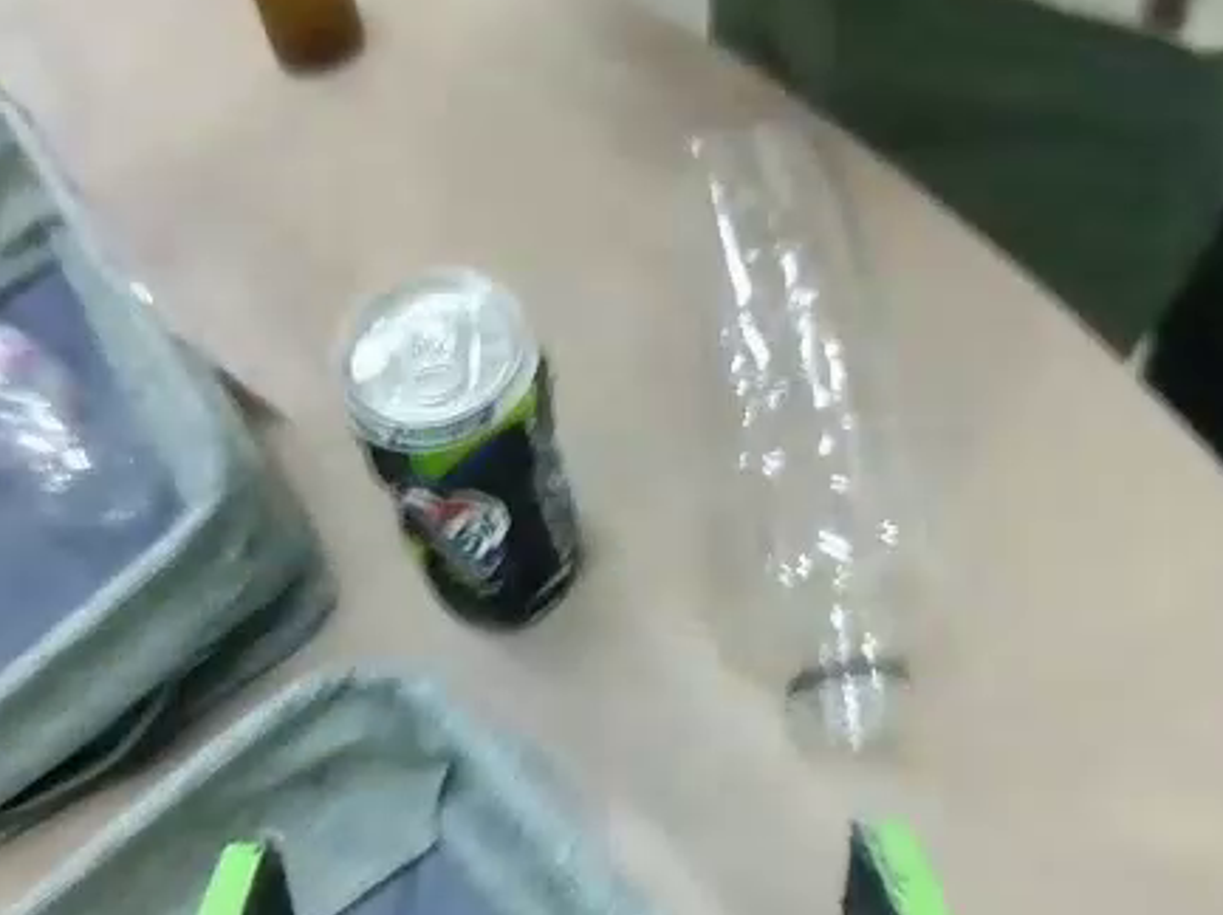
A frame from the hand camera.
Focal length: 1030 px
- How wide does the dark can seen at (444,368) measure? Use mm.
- 53 mm
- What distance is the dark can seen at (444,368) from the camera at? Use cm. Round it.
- 27 cm
